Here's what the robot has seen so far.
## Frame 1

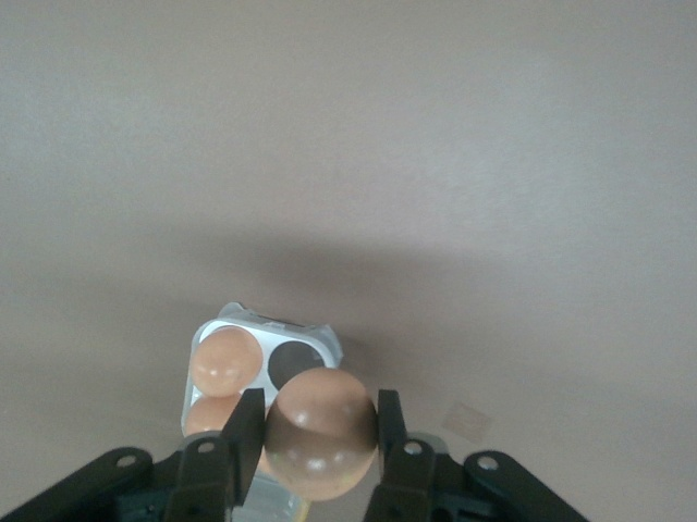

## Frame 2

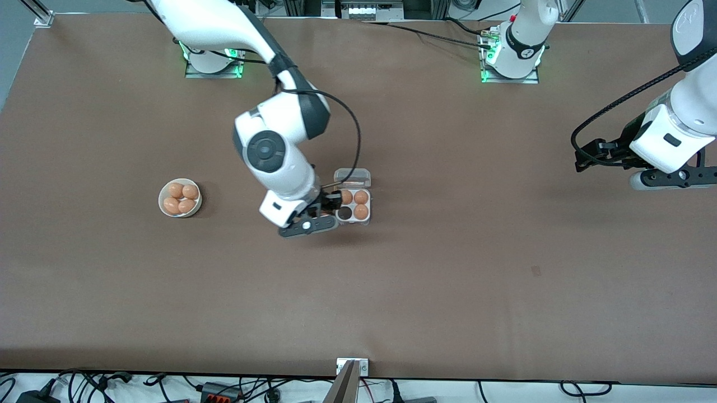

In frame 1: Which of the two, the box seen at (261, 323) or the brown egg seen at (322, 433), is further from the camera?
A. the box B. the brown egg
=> A. the box
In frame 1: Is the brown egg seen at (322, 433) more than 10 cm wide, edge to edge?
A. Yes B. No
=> B. No
